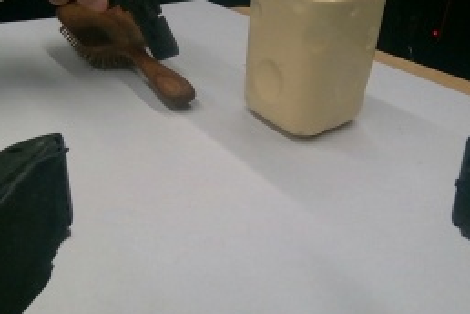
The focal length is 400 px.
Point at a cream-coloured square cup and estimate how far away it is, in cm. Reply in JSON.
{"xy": [314, 13], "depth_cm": 26.2}
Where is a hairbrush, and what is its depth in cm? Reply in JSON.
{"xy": [102, 33], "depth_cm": 42.5}
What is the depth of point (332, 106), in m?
0.305
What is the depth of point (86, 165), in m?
0.275
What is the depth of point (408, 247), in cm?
21.8
